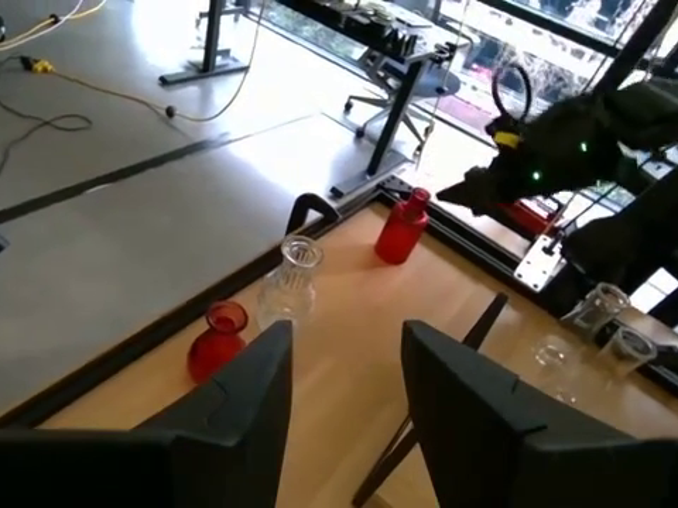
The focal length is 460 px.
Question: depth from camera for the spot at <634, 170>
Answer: 1.8 ft

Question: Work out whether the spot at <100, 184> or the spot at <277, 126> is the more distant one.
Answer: the spot at <277, 126>

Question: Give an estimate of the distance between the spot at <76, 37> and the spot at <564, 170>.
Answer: 10.8 ft

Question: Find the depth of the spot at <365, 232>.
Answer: 2.6 ft

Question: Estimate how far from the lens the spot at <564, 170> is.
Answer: 1.7 ft

